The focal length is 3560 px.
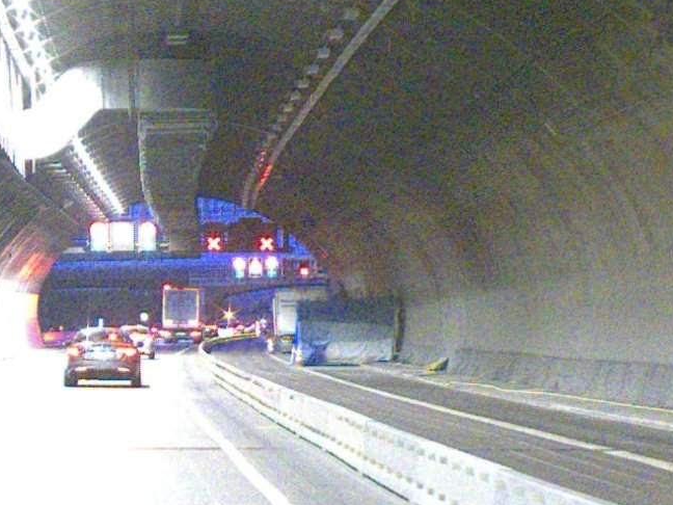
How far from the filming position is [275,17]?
78548mm

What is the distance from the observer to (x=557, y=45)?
62354 millimetres

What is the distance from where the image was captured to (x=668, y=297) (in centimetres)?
6779

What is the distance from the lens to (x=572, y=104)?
6731 centimetres

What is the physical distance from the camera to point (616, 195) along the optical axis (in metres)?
71.3

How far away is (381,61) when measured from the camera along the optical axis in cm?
7959

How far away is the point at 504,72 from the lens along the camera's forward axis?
70122 mm

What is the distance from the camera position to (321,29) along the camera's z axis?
78958 millimetres
